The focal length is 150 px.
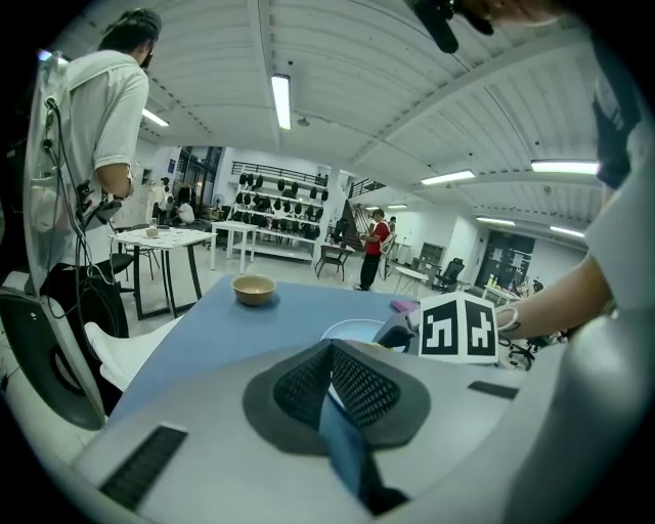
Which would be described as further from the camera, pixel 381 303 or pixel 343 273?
pixel 343 273

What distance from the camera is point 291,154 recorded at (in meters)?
3.257

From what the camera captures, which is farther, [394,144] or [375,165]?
[375,165]

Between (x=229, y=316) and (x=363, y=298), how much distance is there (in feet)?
1.424

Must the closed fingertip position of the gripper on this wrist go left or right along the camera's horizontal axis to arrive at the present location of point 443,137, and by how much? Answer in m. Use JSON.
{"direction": "right", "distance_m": 1.762}

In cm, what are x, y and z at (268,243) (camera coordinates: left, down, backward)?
(150.9, -48.5, -380.4)

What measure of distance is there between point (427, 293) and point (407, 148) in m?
3.290

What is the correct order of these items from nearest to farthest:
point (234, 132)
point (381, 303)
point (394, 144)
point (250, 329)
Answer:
point (250, 329)
point (381, 303)
point (394, 144)
point (234, 132)

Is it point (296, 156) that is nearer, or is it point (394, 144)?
point (394, 144)

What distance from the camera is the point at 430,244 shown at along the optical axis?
13.989 feet

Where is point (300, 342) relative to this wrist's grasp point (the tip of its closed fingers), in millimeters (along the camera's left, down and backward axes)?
(62, 107, -175)

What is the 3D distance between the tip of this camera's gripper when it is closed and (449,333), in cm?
10.8

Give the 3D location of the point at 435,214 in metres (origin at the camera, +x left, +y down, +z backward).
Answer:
(-3.370, -1.486, -4.138)

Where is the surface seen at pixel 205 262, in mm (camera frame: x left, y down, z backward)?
(2135, 11, -2288)

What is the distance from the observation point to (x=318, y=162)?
339.2cm

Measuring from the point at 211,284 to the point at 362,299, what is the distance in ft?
6.761

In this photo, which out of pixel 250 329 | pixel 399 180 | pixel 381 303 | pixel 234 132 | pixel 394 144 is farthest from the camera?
pixel 399 180

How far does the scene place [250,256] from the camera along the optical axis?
3110 mm

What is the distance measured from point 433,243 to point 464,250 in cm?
108.1

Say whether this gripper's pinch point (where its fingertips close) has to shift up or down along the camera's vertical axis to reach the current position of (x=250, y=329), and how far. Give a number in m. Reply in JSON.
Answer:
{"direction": "down", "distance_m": 0.083}

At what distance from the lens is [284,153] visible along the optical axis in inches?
127.08

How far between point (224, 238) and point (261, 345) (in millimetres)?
3841

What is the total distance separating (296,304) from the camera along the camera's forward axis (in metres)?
0.415

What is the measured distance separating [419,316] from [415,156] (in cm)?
355.2

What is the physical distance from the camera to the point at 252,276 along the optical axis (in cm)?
41.4

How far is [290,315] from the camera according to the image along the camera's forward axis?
1.179 feet

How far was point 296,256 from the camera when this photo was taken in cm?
337.0
